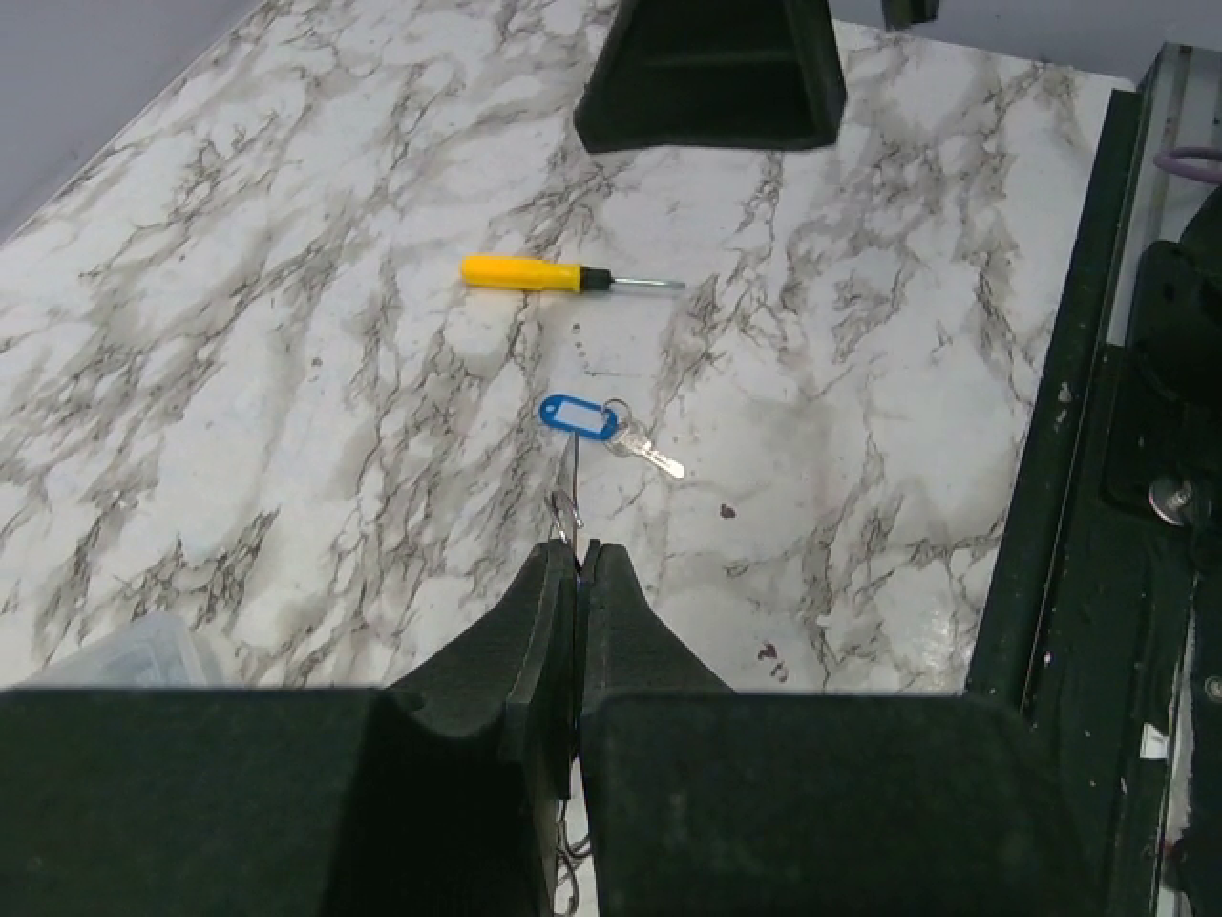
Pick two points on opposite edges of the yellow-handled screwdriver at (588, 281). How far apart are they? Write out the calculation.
True size ≈ 13.8 cm
Edge pixels: (462, 268), (673, 290)
Size in the image = √((673 - 462)² + (290 - 268)²) = 212 px
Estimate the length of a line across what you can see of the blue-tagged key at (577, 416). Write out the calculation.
True size ≈ 4.9 cm
Edge pixels: (540, 406), (617, 428)
Size in the image = √((617 - 540)² + (428 - 406)²) = 80 px
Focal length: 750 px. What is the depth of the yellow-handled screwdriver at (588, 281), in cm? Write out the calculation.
Distance from the camera = focal length · true size / size in the image = 750 · 13.8 / 212 = 48.8 cm
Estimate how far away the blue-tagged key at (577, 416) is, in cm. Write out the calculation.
Distance from the camera = focal length · true size / size in the image = 750 · 4.9 / 80 = 45.9 cm
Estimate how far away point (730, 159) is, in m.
0.541
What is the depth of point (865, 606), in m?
0.384
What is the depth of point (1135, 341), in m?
0.442
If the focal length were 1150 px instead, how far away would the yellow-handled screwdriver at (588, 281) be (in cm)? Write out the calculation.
Distance from the camera = focal length · true size / size in the image = 1150 · 13.8 / 212 = 74.9 cm
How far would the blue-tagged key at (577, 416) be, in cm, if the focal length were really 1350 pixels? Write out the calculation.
Distance from the camera = focal length · true size / size in the image = 1350 · 4.9 / 80 = 82.7 cm
